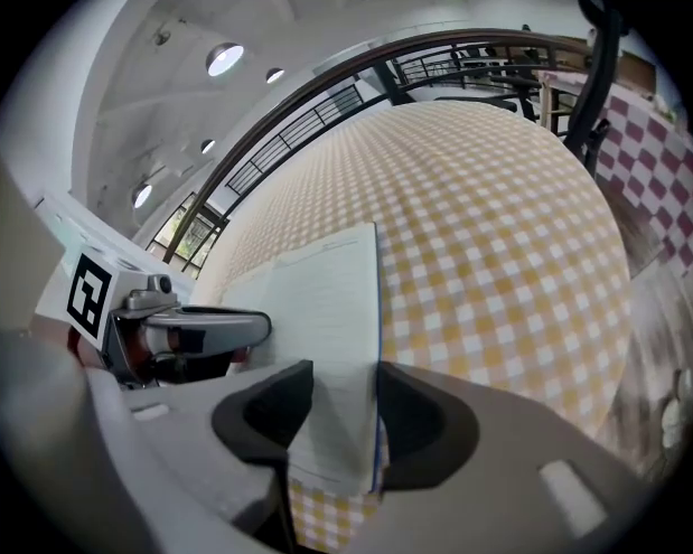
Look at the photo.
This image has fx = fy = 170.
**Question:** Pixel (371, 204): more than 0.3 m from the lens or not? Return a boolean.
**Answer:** false

